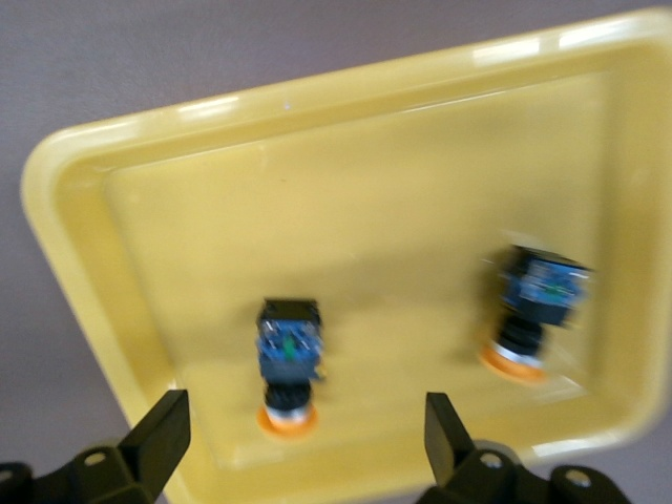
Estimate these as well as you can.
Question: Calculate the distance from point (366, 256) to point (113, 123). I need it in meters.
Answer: 0.151 m

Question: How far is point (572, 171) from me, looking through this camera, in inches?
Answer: 9.6 in

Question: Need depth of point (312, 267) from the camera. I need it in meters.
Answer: 0.249 m

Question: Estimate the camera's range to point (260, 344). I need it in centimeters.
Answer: 23.0 cm

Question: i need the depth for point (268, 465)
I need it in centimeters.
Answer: 29.3 cm

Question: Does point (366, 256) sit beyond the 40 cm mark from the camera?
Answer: No

